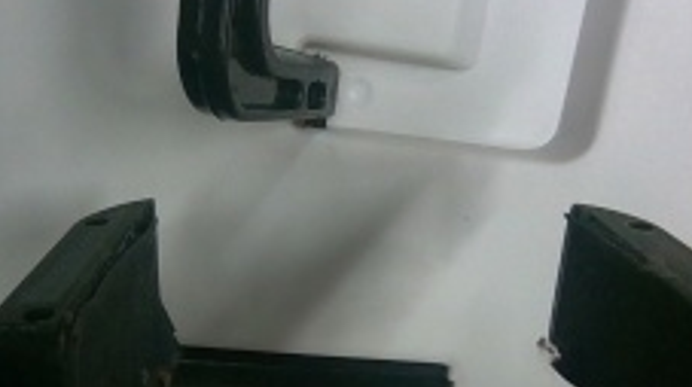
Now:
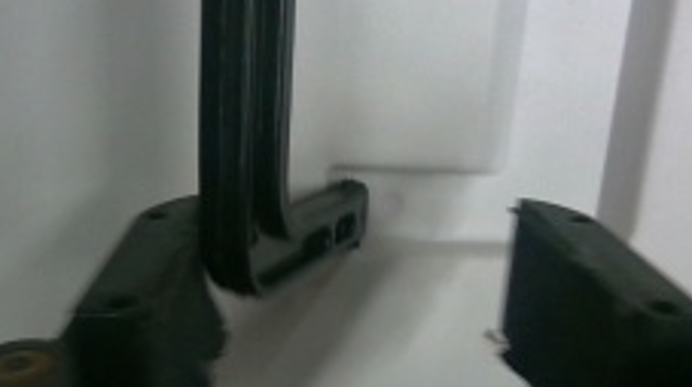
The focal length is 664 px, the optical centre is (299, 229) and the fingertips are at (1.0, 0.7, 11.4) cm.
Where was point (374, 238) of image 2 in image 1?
[342, 125]
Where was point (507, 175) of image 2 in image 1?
[477, 71]
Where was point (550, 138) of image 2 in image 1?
[520, 38]
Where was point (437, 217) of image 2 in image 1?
[406, 109]
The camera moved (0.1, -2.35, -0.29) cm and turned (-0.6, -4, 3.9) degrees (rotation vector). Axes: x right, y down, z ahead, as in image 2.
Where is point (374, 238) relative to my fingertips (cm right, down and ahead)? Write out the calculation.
In image 1: (342, 125)
Lens distortion: small
Without the rotation = (342, 125) rotated by (0.6, 4, -3.9) degrees = (381, 113)
Shift in y = 113 - 238 = -125 px
Pixels from centre = 113 - 229 = -116 px
Depth = (focal length * move down - pixels from centre * move ahead) / shift = (664 * (-2.35) - (-116) * (-0.29)) / (-125) = (-1560.4 - 33.64) / (-125) = -1594.04 / (-125) = 12.8 cm
Right of the camera = (x - centre x) * depth / focal length = (374 - 299) * 12.8 / 664 = 1.4 cm
Down from the camera = (y - centre y) * depth / focal length = (238 - 229) * 12.8 / 664 = 0.2 cm
Offset = (right, down, depth) - fingertips = (1.4, 0.2, 12.8) - (1.0, 0.7, 11.4) = (0.4, -0.5, 1.4) cm
Is that point where the fingertips would close? maybe
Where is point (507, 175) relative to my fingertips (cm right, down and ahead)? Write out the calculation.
In image 1: (477, 71)
Lens distortion: small
Without the rotation = (477, 71) rotated by (0.6, 4, -3.9) degrees = (516, 47)
Shift in y = 47 - 175 = -128 px
Pixels from centre = 47 - 229 = -182 px
Depth = (focal length * move down - pixels from centre * move ahead) / shift = (664 * (-2.35) - (-182) * (-0.29)) / (-128) = (-1560.4 - 52.78) / (-128) = -1613.18 / (-128) = 12.6 cm
Right of the camera = (x - centre x) * depth / focal length = (507 - 299) * 12.6 / 664 = 3.9 cm
Down from the camera = (y - centre y) * depth / focal length = (175 - 229) * 12.6 / 664 = -1.0 cm
Offset = (right, down, depth) - fingertips = (3.9, -1.0, 12.6) - (1.0, 0.7, 11.4) = (2.9, -1.7, 1.2) cm
Is that point where the fingertips would close? no
